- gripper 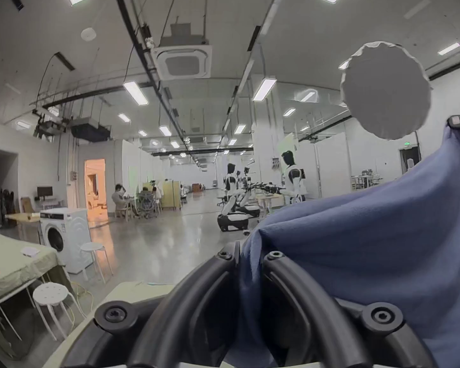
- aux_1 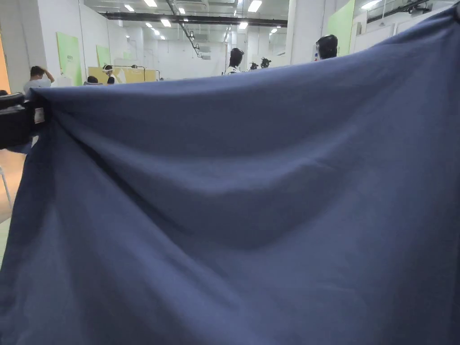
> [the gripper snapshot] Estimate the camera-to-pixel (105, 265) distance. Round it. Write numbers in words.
Two hundred twenty-seven centimetres
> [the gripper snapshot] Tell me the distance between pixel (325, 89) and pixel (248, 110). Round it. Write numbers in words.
Four hundred eight centimetres
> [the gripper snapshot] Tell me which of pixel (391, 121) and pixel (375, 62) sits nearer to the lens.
Pixel (375, 62)
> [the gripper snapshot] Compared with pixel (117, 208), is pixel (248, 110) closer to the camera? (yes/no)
No
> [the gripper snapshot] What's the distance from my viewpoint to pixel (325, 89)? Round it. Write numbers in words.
Seven hundred eleven centimetres
